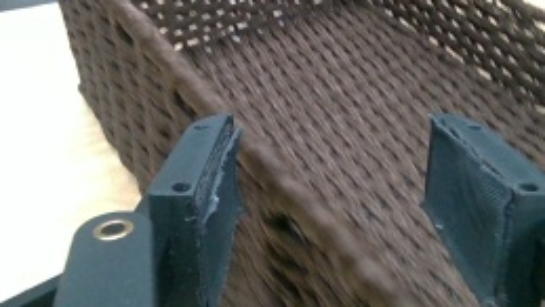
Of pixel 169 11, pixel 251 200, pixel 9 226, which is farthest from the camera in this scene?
pixel 169 11

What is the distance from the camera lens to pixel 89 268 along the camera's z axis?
0.209 feet

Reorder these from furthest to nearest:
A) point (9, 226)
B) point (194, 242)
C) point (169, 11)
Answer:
point (169, 11)
point (9, 226)
point (194, 242)

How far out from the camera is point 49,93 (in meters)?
0.309

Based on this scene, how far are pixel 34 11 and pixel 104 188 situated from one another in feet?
0.714

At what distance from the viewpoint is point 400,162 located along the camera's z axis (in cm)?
27.1

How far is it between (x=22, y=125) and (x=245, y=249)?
209 millimetres

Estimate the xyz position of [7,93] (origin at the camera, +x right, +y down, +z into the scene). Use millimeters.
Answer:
(-178, -41, 306)

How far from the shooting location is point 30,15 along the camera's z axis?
1.239ft

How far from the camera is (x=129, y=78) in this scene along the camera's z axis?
0.650 feet

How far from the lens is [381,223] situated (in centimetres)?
24.1

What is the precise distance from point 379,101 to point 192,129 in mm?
230

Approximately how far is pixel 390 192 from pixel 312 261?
16.9cm

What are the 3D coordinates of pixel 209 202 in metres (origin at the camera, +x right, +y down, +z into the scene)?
(-0.011, 0.009, 0.083)

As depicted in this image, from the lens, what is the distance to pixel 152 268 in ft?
0.209

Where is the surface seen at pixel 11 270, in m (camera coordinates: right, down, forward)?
(-0.122, 0.054, 0.218)

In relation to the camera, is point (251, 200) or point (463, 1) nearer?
point (251, 200)

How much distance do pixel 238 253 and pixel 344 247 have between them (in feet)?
0.249

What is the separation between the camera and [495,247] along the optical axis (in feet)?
0.261

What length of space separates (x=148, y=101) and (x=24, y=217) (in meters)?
0.107

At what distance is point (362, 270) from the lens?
8.4 centimetres

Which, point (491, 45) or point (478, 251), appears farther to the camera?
point (491, 45)

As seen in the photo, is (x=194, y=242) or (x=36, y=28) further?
(x=36, y=28)
